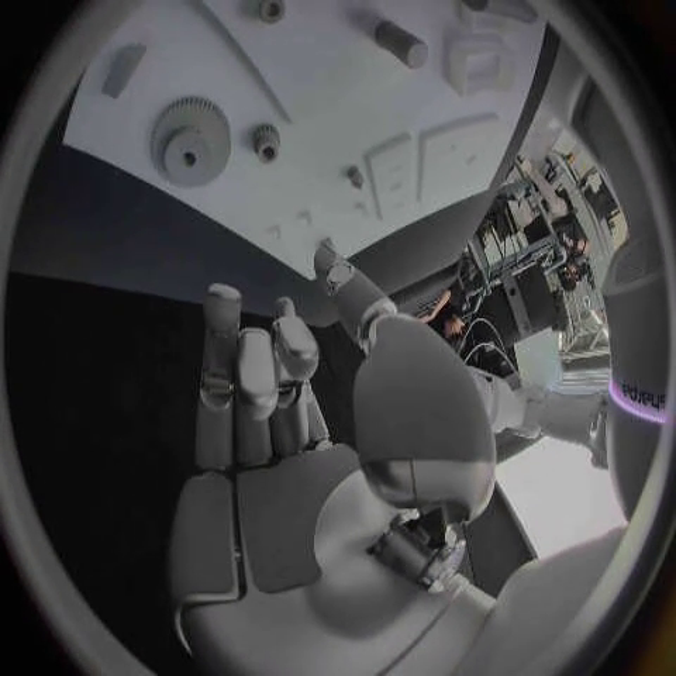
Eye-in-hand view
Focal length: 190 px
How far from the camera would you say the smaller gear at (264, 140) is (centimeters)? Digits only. 10.2
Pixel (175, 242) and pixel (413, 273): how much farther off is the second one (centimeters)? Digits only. 42.6
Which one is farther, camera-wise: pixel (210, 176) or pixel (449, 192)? pixel (449, 192)
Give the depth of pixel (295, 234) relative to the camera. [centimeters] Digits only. 23.9
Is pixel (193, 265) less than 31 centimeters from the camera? Yes
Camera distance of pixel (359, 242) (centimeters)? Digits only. 32.0
